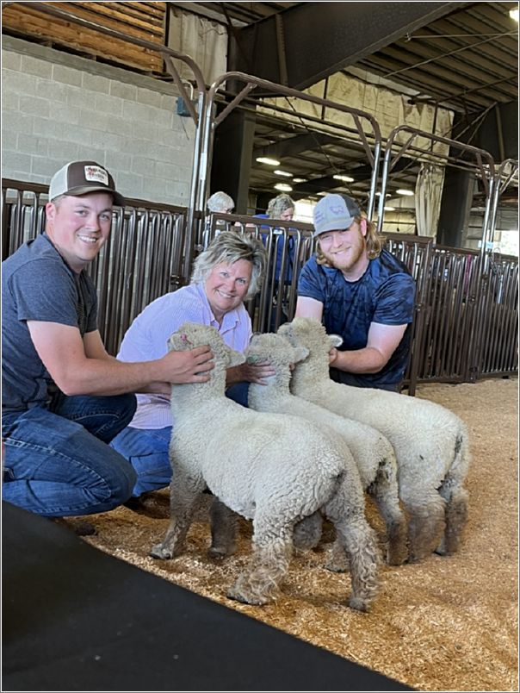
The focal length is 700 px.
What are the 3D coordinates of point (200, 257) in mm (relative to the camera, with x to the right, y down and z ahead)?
(-248, -369, 2918)

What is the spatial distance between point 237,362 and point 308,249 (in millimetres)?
3109

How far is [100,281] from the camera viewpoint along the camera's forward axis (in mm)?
4516

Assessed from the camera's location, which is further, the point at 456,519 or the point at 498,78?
the point at 498,78

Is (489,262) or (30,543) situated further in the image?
(489,262)

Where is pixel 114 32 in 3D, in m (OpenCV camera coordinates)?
(-0.86, -1.86, 4.17)

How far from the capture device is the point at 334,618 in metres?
2.00

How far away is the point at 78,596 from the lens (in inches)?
40.3

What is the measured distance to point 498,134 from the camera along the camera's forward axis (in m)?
12.4

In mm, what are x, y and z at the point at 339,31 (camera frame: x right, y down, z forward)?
(889, -3514, 7863)

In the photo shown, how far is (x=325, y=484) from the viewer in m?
1.99

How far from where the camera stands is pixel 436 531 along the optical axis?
2.60 metres

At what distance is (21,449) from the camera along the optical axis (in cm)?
222

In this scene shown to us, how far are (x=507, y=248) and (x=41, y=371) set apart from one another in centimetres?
1304

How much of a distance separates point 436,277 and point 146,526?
487 centimetres

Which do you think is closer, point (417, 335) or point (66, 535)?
point (66, 535)

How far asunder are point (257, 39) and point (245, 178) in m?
1.81

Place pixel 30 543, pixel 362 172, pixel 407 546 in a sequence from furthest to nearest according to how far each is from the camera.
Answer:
pixel 362 172 → pixel 407 546 → pixel 30 543

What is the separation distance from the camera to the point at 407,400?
2648 mm

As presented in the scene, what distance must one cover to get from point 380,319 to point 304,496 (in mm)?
1360

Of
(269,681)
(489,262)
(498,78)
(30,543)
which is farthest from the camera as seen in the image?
(498,78)

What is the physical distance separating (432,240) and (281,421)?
447 centimetres

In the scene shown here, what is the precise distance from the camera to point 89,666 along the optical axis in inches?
33.7
